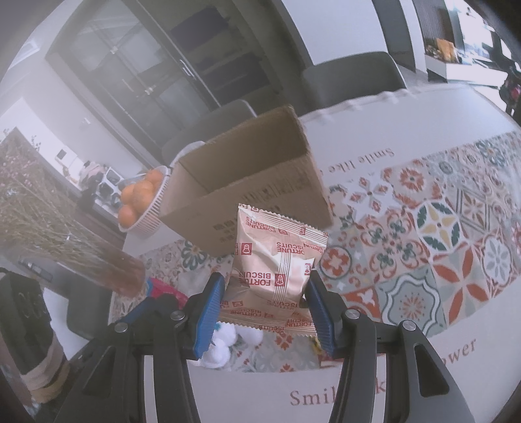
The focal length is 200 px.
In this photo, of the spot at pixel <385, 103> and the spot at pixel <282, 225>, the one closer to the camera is the spot at pixel <282, 225>.
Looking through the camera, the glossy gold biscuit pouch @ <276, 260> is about 0.105 m away.
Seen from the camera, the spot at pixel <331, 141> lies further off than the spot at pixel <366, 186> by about 0.095 m.
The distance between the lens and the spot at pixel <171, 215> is 0.264 m.
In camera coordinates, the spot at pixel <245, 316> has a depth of 0.113 m.
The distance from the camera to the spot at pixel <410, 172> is 0.287 m.
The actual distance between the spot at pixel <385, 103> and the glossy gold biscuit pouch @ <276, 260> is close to 0.569 m.
